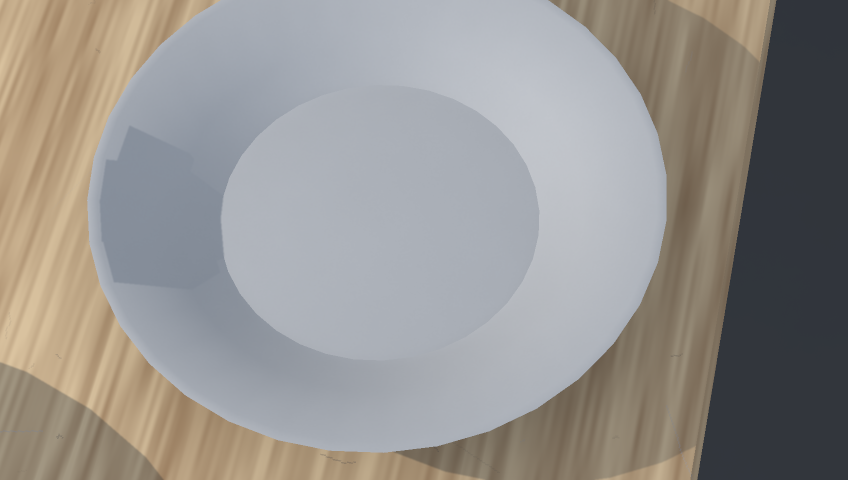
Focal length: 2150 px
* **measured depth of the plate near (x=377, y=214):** 660 mm.
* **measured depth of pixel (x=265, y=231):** 658 mm.
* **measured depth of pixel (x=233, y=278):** 650 mm.
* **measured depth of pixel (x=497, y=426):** 604 mm.
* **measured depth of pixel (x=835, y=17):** 1625 mm.
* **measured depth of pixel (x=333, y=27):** 685 mm.
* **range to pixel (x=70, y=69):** 695 mm.
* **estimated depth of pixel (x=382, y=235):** 656 mm.
